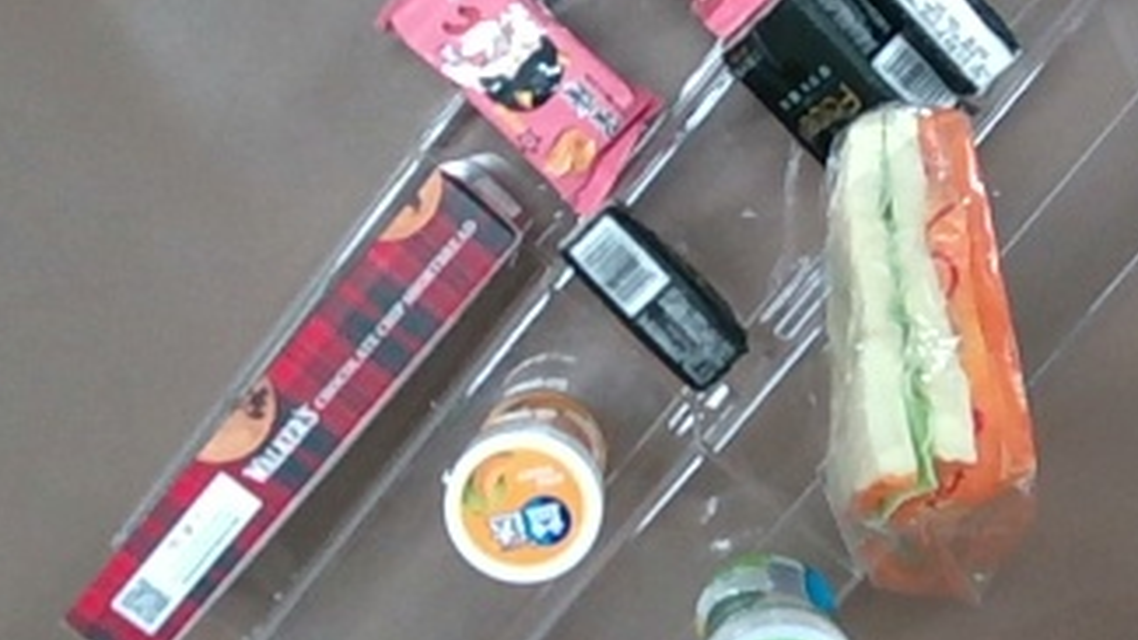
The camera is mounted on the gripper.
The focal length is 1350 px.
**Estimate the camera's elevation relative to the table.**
24.6 inches

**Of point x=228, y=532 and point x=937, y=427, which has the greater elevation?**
point x=937, y=427

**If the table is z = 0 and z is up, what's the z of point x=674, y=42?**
0.0 inches

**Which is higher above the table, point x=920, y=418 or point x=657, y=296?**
point x=920, y=418

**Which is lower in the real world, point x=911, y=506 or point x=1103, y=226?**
point x=1103, y=226

